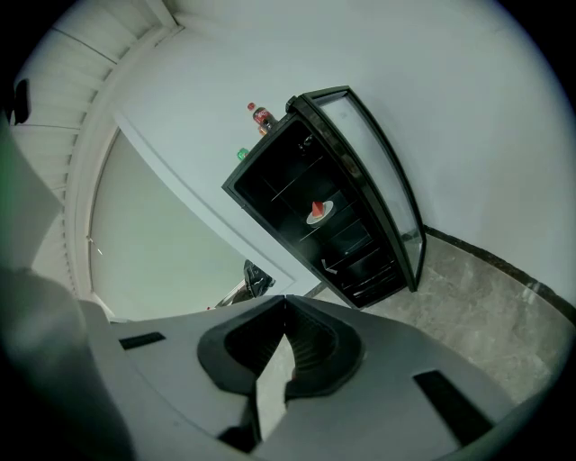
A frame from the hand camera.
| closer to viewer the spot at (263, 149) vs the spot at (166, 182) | spot at (263, 149) |
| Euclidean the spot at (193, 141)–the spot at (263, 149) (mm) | 659 |
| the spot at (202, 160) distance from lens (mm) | 741 |
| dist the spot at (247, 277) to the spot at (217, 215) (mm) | 556 |
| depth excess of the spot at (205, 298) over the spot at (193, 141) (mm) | 466 |
